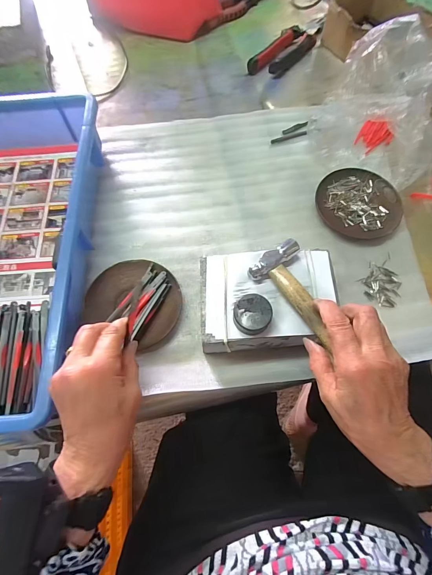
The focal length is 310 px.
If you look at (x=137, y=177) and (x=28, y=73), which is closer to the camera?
(x=137, y=177)

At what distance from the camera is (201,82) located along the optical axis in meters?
0.562

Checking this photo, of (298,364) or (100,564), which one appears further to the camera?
(298,364)

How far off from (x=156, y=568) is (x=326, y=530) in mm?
194

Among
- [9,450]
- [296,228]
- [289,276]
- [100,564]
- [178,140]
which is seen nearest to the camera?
[100,564]

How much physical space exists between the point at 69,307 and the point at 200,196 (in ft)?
0.780

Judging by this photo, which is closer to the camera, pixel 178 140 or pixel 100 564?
pixel 100 564

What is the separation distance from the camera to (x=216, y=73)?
0.574m

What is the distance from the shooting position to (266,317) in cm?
30.5

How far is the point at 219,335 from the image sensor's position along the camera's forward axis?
318mm

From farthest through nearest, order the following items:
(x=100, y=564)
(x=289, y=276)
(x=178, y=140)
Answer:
(x=178, y=140)
(x=289, y=276)
(x=100, y=564)

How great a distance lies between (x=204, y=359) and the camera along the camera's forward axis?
0.364m

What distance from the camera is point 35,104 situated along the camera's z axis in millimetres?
442

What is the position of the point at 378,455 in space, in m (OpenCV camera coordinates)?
(0.132, 0.136, 0.253)

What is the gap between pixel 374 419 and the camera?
9.85 inches

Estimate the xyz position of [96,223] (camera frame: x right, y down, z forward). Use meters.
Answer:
(-0.167, -0.089, 0.437)

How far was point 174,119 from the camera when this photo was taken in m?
0.528

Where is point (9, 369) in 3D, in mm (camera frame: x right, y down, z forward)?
(-214, 85, 322)

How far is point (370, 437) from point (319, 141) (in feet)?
1.300

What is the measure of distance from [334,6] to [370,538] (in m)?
0.751

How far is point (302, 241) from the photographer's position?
1.392ft

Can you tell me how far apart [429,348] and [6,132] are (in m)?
0.657

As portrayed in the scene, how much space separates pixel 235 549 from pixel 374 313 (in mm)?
237
